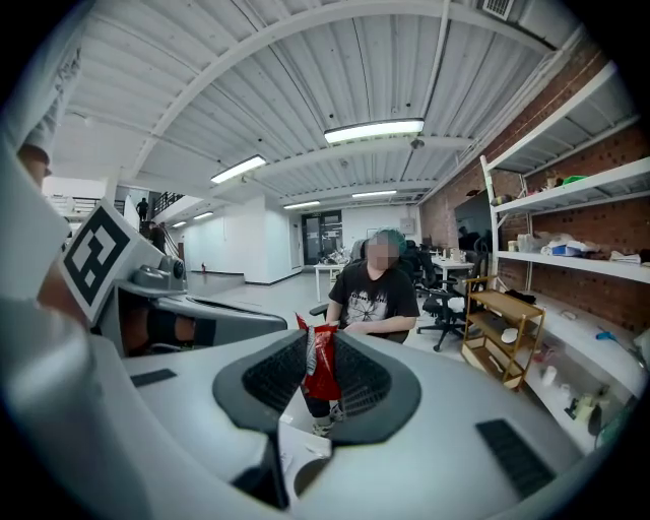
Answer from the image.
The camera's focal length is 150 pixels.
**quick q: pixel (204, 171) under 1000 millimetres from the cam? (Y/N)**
N

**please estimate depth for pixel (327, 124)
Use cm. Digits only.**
180.9

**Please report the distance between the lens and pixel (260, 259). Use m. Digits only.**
4.555

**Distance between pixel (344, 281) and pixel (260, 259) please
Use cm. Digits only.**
413.5

